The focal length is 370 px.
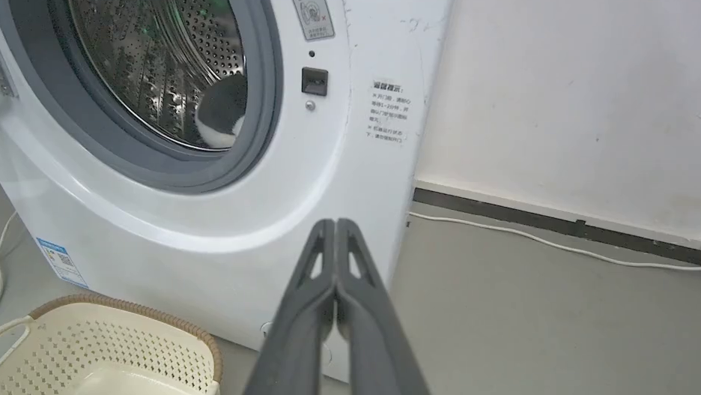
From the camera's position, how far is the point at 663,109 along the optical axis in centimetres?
70.4

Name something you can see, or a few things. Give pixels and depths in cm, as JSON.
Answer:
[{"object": "wall", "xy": [598, 54], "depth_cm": 68.6}]

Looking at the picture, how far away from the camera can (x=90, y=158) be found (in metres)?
0.456

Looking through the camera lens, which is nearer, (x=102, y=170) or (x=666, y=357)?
(x=102, y=170)

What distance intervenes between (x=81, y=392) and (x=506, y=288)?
0.786m

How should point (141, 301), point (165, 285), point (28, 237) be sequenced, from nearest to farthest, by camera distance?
1. point (165, 285)
2. point (141, 301)
3. point (28, 237)

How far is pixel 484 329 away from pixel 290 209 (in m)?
0.486

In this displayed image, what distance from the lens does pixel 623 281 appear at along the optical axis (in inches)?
31.34

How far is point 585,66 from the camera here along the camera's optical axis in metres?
0.701

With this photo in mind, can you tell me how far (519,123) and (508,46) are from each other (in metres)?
0.159

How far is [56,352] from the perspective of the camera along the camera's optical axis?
497mm

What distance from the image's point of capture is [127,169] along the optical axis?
44.4 centimetres

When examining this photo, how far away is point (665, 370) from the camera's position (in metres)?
0.641

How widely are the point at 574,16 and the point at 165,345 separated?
0.862 m

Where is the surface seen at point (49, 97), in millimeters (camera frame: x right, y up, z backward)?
(-361, 121, -411)

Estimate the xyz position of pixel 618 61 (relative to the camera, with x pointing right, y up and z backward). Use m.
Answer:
(0.481, 0.244, -0.683)

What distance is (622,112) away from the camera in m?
0.728

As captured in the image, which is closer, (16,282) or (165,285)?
(165,285)
